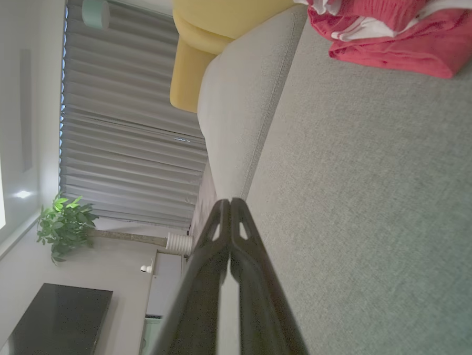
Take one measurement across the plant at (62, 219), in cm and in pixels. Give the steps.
Physical span ≈ 64.7 cm
Edges: (53, 201), (77, 247)
Span in the image = √((77 - 53)² + (247 - 201)²) = 52 px
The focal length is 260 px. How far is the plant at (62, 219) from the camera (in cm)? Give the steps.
Depth = focal length × physical span / span in the image = 260 × 64.7 / 52 = 323.5 cm
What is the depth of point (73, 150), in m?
3.612
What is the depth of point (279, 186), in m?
0.296
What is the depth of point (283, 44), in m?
0.515
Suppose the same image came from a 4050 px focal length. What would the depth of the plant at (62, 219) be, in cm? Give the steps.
Depth = focal length × physical span / span in the image = 4050 × 64.7 / 52 = 5039.1 cm
